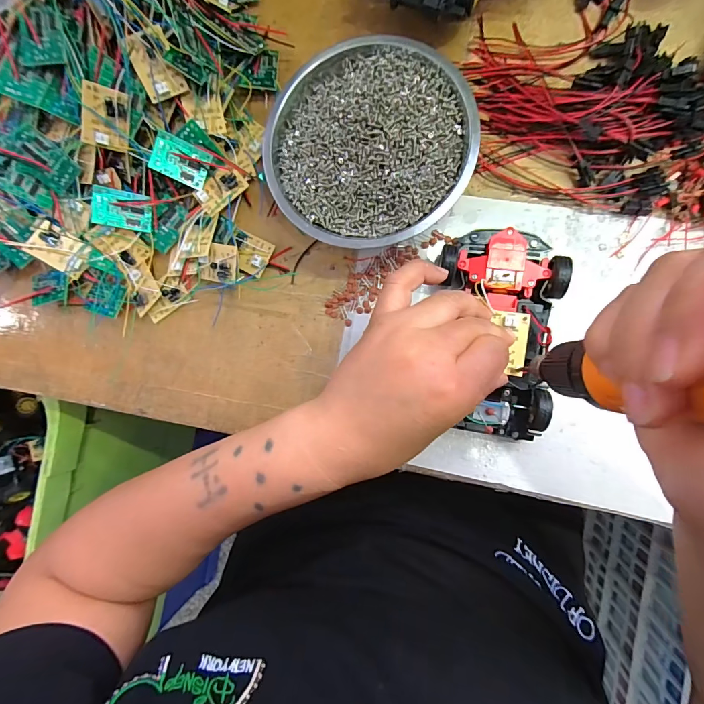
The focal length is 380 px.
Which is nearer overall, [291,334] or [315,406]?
[315,406]

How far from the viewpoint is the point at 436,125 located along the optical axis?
10.04 inches

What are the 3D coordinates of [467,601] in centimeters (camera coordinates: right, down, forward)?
(7.8, 16.8, 25.6)

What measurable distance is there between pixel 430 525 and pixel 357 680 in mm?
146

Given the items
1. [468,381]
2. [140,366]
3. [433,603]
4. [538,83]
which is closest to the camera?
[468,381]

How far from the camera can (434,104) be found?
25.6 cm

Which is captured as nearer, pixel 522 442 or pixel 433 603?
pixel 433 603

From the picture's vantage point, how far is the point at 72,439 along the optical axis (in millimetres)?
433

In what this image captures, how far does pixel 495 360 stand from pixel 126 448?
532mm

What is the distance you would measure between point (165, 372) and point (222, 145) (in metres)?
0.194

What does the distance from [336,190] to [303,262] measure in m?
0.067

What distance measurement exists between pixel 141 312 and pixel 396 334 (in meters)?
0.236

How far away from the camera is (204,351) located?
32.1 centimetres

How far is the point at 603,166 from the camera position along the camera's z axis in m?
0.275

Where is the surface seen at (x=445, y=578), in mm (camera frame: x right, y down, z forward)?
(67, 163, 275)

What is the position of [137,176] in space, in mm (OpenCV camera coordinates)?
(-180, -147, 320)

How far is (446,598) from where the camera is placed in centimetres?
25.4

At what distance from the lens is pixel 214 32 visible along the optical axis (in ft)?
0.931

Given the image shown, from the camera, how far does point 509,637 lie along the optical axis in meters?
0.235

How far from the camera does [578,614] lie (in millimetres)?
333

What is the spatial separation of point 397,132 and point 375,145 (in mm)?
17

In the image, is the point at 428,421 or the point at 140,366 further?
the point at 140,366

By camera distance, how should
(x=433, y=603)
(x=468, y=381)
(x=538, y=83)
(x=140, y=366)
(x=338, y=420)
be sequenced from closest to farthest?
(x=468, y=381) → (x=338, y=420) → (x=433, y=603) → (x=538, y=83) → (x=140, y=366)
